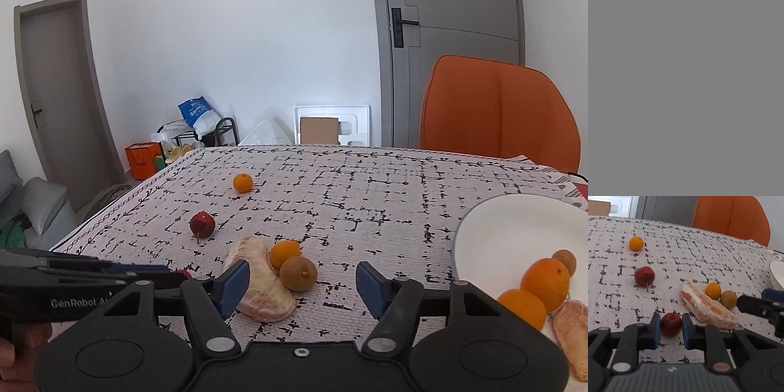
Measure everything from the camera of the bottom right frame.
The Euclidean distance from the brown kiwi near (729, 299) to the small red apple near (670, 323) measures 9.7 centimeters.
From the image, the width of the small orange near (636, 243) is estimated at 2.6 centimeters.
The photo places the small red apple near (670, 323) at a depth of 16.2 centimeters.
